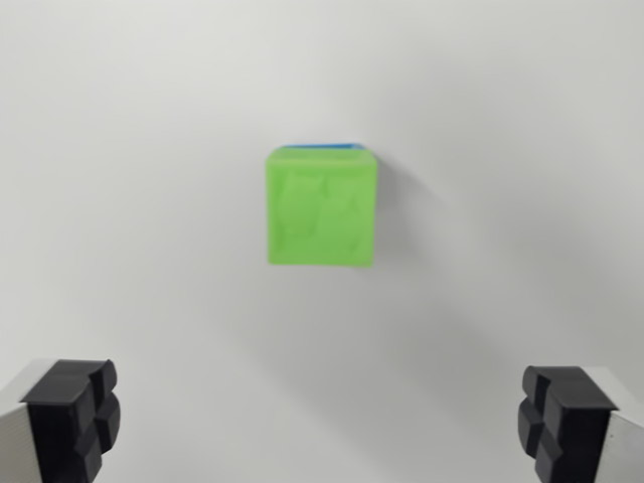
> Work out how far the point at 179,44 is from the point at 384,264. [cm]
~20.1 cm
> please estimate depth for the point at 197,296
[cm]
~37.5 cm
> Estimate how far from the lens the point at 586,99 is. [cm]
~33.8 cm
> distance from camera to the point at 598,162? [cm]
~35.0 cm
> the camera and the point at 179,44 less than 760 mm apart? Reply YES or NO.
YES
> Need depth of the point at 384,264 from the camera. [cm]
~36.9 cm
